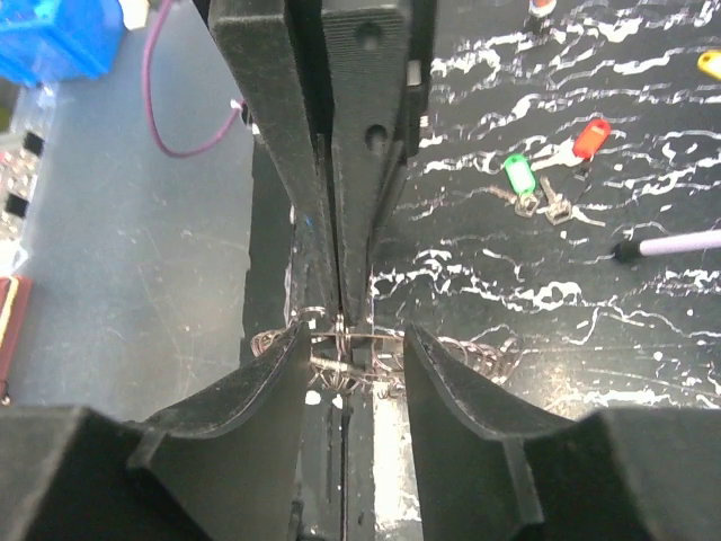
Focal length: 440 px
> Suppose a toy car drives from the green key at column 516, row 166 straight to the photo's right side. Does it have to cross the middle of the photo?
no
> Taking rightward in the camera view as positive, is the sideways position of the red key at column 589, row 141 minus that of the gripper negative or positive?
positive
